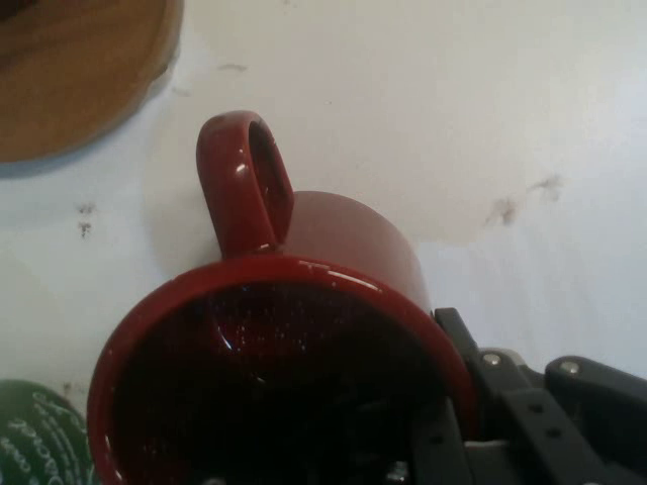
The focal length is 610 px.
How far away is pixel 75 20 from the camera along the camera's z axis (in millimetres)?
257

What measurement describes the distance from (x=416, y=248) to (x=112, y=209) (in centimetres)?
13.3

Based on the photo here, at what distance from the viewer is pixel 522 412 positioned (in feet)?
0.327

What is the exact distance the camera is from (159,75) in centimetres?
26.3

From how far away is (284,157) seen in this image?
263 mm

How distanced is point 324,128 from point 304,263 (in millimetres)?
155

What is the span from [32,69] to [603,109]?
0.236 meters

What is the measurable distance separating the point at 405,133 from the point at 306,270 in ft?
0.514

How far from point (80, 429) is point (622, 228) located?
0.238 meters

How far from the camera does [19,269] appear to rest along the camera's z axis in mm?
273

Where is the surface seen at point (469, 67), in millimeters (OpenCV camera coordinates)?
(61, -73, 257)

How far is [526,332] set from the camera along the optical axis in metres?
0.253

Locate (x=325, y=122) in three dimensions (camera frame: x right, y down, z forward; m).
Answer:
(0.000, -0.051, 0.262)

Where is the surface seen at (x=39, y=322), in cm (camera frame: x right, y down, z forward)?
(-12.5, 3.6, 27.2)

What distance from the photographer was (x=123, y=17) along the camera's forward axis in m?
0.256

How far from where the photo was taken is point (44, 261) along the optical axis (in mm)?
272

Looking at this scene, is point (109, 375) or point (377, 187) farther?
point (377, 187)

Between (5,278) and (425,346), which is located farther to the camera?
(5,278)

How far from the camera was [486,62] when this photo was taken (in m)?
0.256

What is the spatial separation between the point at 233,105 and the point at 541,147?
131 mm

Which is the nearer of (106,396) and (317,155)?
(106,396)
